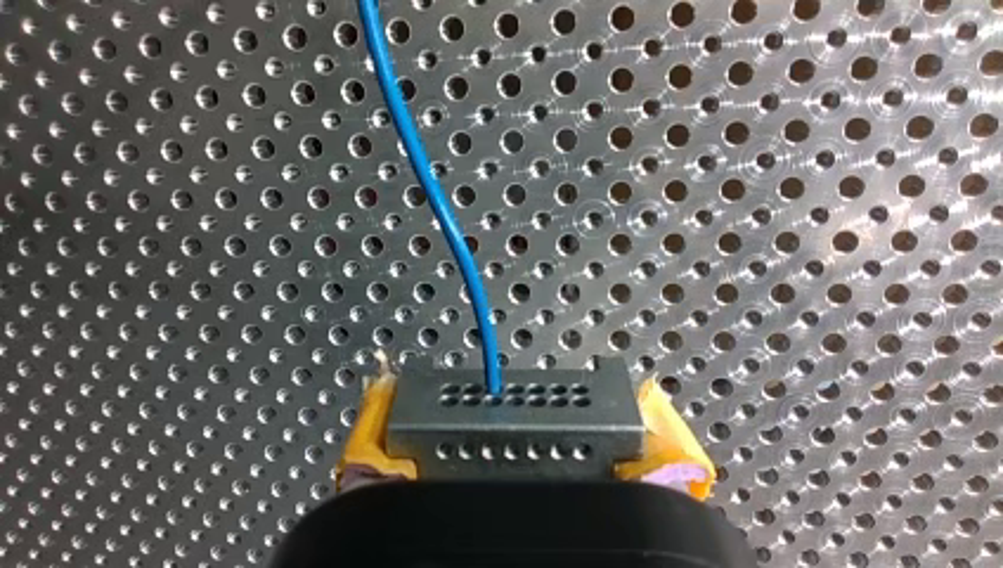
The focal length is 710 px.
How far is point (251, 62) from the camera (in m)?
0.272
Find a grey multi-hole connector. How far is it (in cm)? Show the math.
Pixel: (559, 427)
Edge pixels: (388, 424), (639, 418)
Size in the image = sqrt((639 - 388)^2 + (424 - 418)^2) = 251 px
Actual size ≈ 4.3 cm
Distance from the camera = focal length * actual size / size in the image = 710 * 4.3 / 251 = 12.2 cm
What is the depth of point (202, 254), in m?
0.304
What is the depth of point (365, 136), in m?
0.275
